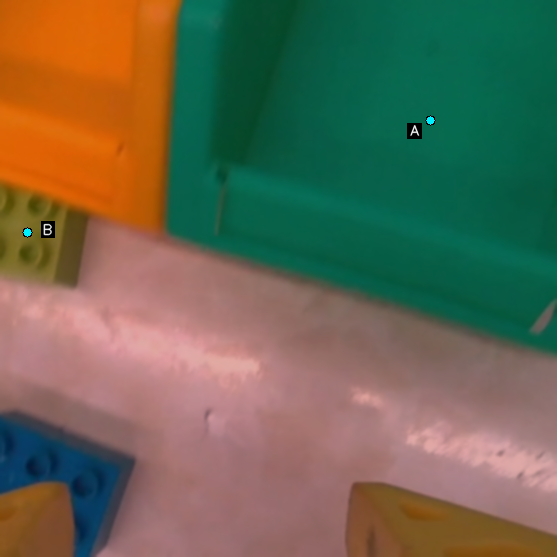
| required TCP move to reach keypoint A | 74 mm right, 39 mm up, 130 mm forward |
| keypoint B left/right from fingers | 59 mm left |
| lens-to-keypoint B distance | 194 mm |
